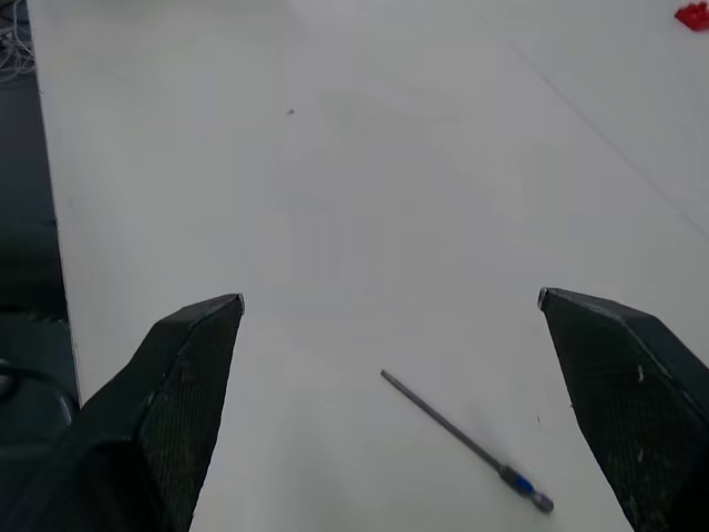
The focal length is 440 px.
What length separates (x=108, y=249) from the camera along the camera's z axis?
235 mm

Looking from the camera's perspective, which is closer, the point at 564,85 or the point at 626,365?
the point at 626,365

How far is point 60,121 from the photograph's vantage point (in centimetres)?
27.5

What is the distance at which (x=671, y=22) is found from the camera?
1.348 feet

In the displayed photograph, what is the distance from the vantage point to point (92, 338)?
0.700 ft

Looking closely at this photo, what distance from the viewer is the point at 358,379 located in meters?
0.209

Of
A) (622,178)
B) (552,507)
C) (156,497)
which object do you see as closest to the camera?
(156,497)

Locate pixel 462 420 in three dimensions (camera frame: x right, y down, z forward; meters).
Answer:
(0.053, 0.072, 0.203)

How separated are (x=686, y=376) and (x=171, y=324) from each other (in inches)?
3.17

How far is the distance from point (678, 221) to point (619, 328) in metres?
0.280

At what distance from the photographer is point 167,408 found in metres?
0.063

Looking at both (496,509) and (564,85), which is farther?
(564,85)

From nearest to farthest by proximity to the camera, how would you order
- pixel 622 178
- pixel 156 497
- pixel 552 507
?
pixel 156 497 → pixel 552 507 → pixel 622 178

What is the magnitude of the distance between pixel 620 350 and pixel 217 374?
0.072 meters

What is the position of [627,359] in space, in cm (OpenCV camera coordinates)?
(4.5, 1.5, 7.1)

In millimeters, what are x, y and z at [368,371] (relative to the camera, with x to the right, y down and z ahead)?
(9, 51, 212)

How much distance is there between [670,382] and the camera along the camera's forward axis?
62 mm

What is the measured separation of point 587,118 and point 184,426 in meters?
0.365

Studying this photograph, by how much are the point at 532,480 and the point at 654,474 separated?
0.145m

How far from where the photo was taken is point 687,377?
0.203ft

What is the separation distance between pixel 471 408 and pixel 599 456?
13.2 cm

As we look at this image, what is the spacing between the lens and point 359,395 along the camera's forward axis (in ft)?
0.673

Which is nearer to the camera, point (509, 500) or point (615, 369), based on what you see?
point (615, 369)
